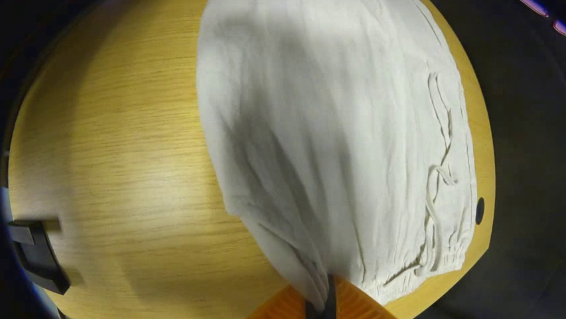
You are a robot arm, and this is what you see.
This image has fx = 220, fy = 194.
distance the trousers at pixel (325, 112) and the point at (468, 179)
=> Estimated: 0.245 metres.
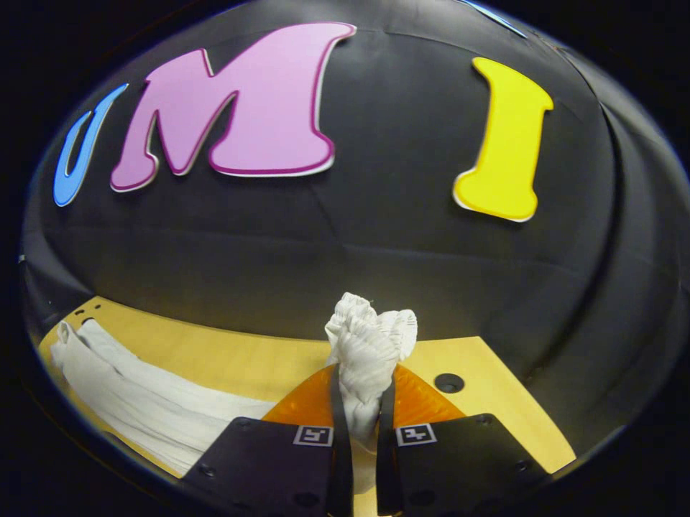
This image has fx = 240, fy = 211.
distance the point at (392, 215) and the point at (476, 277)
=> Estimated: 0.240 metres.
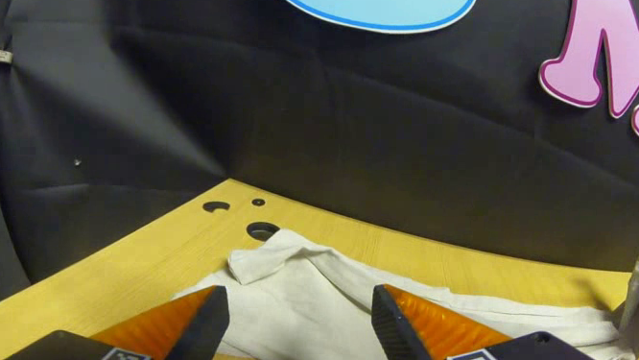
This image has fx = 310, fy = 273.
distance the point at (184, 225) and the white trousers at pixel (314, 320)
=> Estimated: 0.235 metres.
